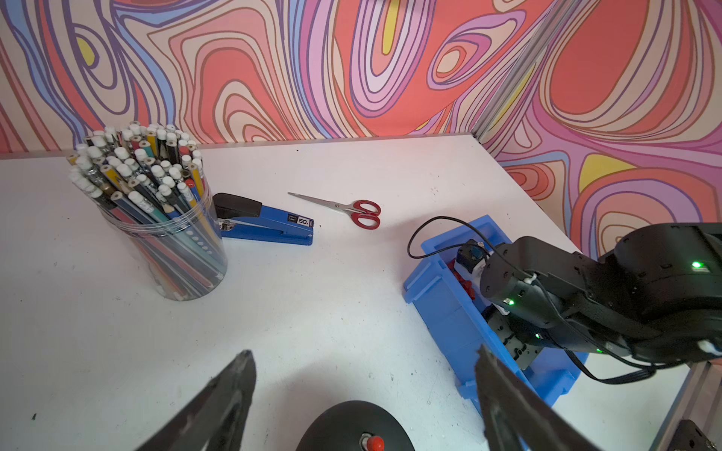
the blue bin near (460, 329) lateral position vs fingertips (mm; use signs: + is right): 130
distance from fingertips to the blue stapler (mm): 320
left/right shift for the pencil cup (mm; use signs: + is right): -185
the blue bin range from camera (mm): 337
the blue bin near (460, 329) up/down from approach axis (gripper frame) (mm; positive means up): -185
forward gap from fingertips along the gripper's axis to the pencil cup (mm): 152
